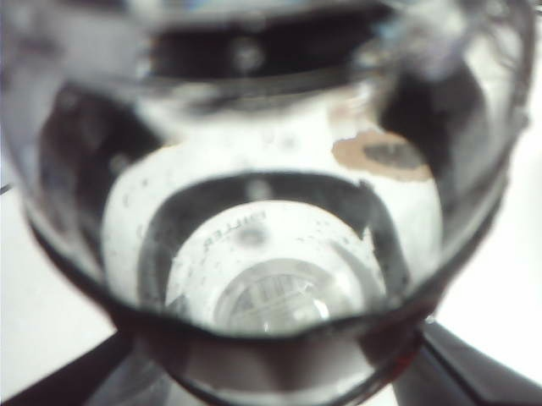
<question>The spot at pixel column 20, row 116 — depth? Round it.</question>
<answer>13 in.</answer>
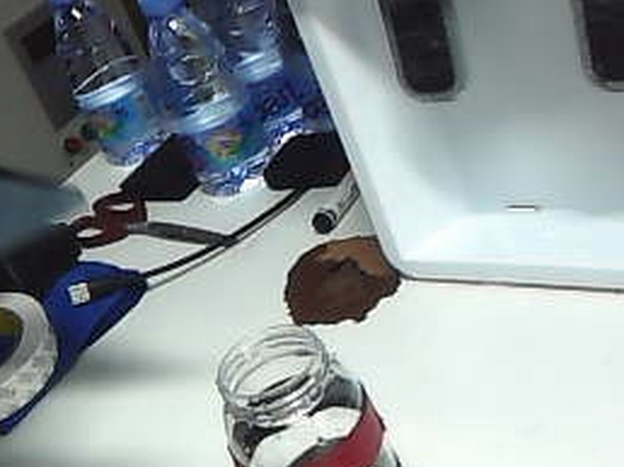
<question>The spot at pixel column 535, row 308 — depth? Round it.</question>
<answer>24 in.</answer>
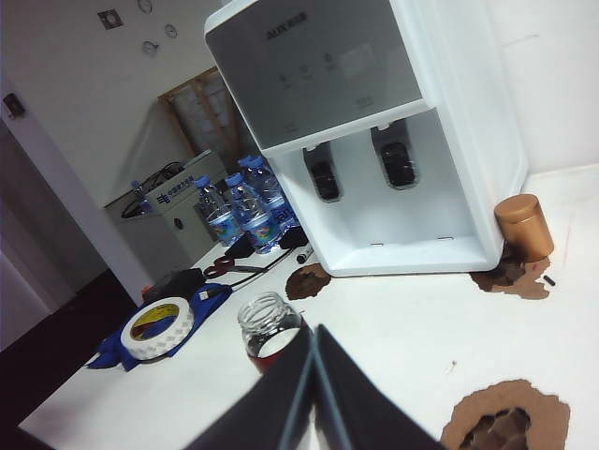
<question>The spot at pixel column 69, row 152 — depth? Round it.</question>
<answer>82 in.</answer>
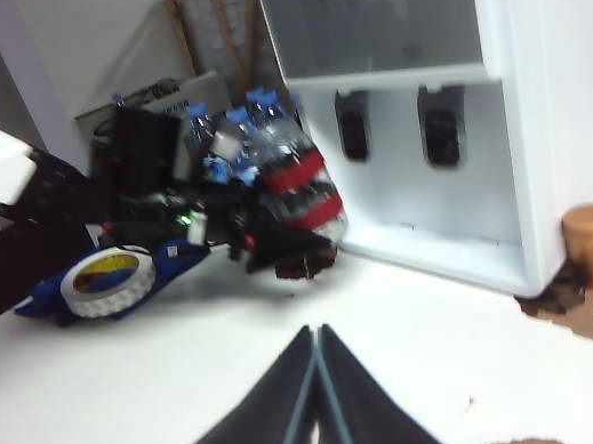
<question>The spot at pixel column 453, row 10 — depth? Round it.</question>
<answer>15 in.</answer>
